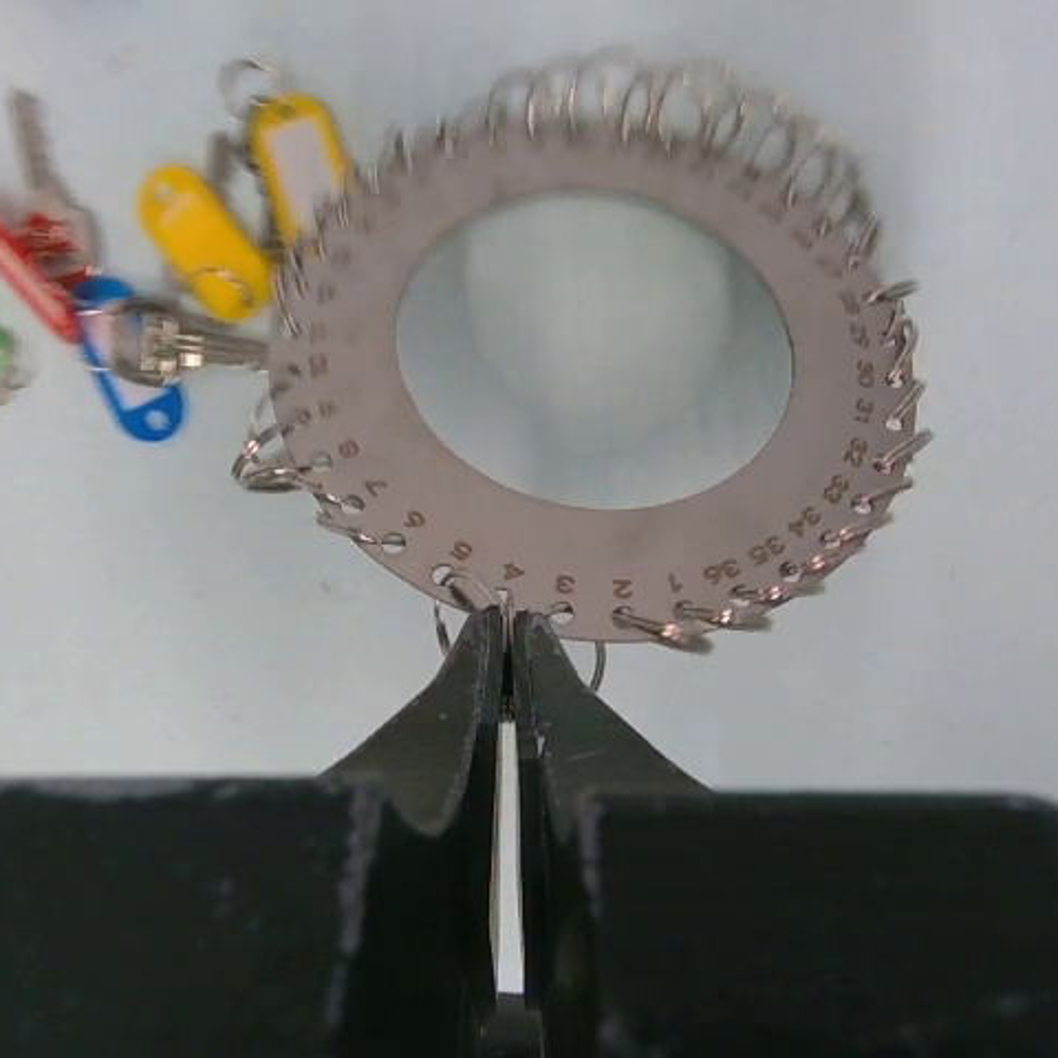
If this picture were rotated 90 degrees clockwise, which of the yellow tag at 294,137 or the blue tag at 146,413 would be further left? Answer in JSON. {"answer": "the blue tag"}
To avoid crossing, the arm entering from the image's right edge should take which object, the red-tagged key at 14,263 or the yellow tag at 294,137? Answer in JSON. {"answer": "the yellow tag"}
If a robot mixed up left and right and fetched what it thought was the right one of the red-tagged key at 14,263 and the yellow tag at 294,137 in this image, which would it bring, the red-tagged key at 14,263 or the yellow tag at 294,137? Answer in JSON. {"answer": "the red-tagged key"}
